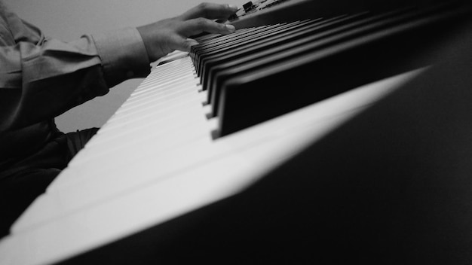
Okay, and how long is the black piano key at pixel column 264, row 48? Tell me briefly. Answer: I'd guess 0.086m.
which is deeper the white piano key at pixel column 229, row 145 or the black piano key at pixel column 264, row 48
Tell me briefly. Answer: I'd go with the black piano key.
